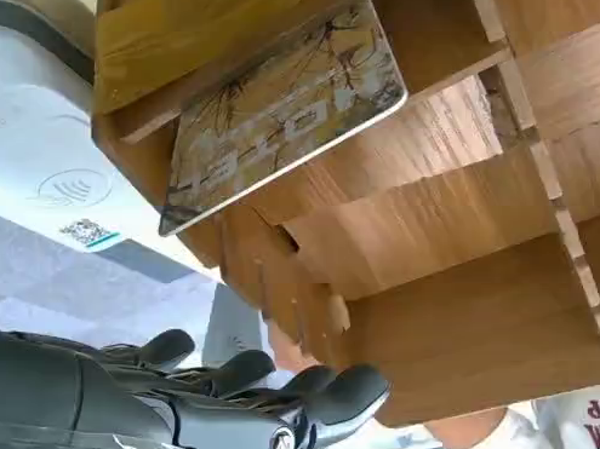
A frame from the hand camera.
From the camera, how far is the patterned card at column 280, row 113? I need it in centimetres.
That's 10.8 cm.
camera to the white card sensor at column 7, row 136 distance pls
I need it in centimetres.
18.7 cm.
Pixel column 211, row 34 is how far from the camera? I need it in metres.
Close to 0.137 m.
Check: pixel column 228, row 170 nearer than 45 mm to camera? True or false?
false
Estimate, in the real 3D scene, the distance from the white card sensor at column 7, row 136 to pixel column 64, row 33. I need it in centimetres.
I get 4.3 cm.
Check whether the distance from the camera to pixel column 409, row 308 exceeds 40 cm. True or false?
false
